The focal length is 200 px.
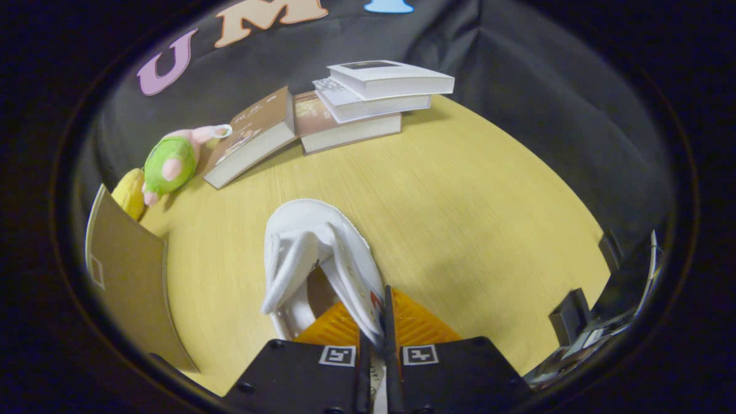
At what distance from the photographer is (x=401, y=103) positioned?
294 millimetres

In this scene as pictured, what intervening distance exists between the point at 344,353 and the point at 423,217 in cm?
18.8

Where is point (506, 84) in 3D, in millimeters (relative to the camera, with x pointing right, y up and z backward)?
(545, 584, -523)

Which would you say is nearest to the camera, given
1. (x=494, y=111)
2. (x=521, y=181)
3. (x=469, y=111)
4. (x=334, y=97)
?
(x=521, y=181)

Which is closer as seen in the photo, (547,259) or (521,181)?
(547,259)

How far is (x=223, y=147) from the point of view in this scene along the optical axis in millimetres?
279

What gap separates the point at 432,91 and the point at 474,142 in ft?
0.43

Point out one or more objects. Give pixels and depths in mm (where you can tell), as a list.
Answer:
- plush toy (170, 162)
- table (474, 220): 218 mm
- shoe (315, 258)

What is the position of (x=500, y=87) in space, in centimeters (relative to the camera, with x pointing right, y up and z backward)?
(53.2, 58.2, -55.4)

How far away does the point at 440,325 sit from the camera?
0.287 feet

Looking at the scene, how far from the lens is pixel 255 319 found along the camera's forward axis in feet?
0.50

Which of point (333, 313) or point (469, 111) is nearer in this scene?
point (333, 313)

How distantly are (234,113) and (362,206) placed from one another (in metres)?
0.68

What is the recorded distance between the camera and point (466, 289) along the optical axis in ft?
0.55

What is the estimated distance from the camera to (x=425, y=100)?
30.3cm

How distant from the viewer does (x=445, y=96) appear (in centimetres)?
75.5

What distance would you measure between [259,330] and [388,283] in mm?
147

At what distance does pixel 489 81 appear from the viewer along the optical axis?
0.58 metres
